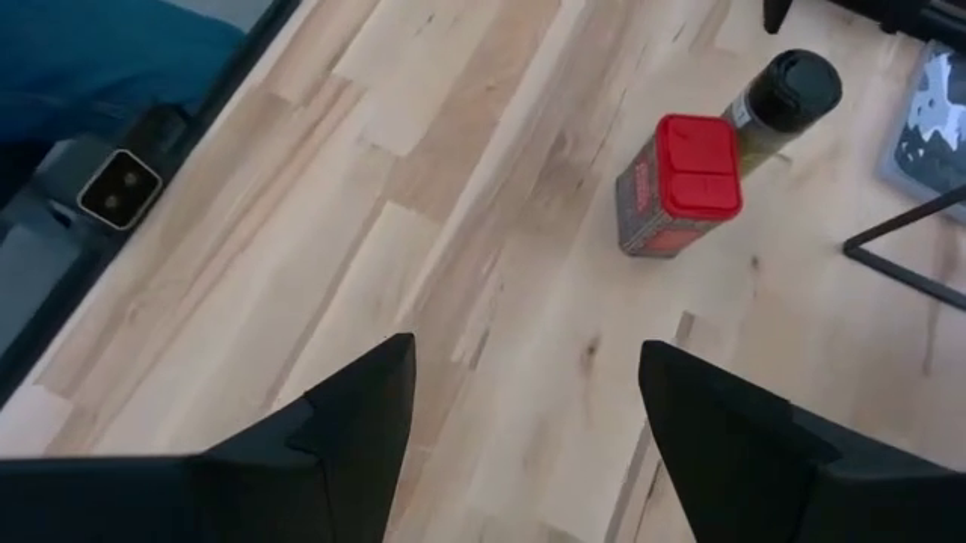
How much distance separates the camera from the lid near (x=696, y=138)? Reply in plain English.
Estimated at 0.287 m.
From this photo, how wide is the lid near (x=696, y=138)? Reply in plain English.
Around 0.046 m across.
